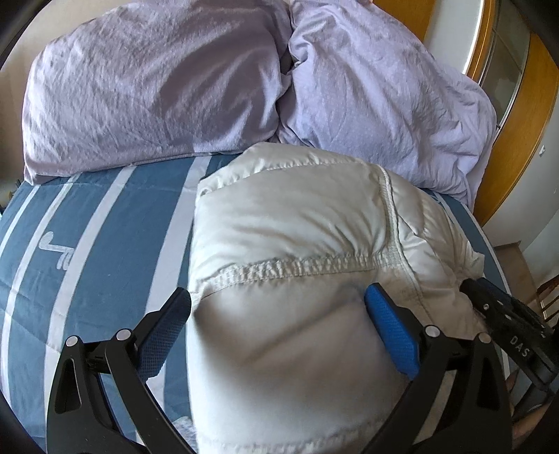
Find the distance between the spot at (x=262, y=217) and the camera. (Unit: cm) About 11.8cm
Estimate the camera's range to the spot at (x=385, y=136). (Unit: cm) About 31.2cm
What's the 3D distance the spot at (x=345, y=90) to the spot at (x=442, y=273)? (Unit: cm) About 29.8cm
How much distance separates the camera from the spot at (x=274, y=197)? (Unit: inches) About 4.9in
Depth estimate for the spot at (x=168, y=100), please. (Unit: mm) About 246mm
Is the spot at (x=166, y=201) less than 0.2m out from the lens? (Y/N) N
